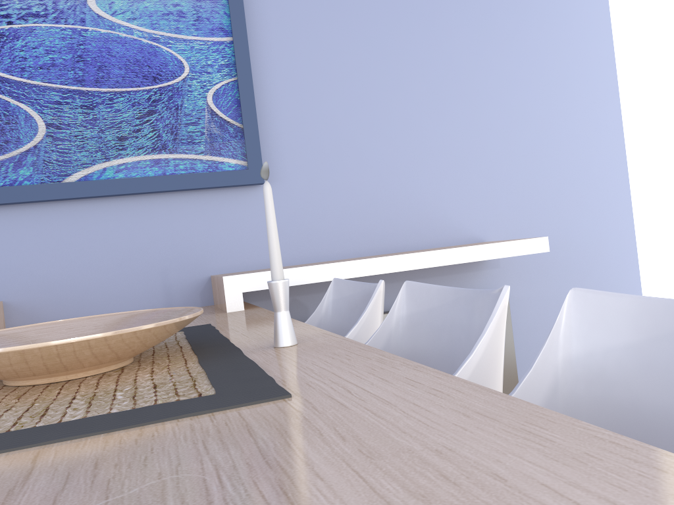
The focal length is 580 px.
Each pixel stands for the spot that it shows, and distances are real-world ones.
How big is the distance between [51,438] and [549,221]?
2667 millimetres

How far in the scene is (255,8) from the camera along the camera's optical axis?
2.49 metres

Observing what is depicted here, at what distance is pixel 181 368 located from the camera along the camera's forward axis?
3.16 ft

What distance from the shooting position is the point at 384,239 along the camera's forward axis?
2.63m

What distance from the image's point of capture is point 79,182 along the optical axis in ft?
7.20

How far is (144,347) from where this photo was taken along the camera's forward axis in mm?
1001

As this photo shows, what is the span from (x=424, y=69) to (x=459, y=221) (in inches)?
28.6

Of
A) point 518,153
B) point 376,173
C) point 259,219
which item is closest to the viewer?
point 259,219

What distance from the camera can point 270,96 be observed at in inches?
98.2

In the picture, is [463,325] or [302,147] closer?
[463,325]

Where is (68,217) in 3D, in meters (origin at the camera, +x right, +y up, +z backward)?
(-1.03, 0.14, -2.25)

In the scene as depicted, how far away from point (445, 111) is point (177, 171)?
4.16 ft

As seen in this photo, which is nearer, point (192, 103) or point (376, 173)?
point (192, 103)

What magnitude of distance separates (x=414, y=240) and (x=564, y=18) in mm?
1414

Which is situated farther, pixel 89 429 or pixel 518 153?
pixel 518 153

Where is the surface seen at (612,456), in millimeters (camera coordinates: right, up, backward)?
(194, -144, -411)

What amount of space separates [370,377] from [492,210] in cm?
220

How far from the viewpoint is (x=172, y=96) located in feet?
7.57

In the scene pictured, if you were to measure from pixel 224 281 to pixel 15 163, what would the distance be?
3.02 ft

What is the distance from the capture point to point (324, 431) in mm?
547

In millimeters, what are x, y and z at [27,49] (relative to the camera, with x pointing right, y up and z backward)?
(-1144, 751, -2160)

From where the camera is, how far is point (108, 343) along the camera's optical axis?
35.3 inches

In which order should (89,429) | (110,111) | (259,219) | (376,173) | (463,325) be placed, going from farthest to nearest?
(376,173) → (259,219) → (110,111) → (463,325) → (89,429)
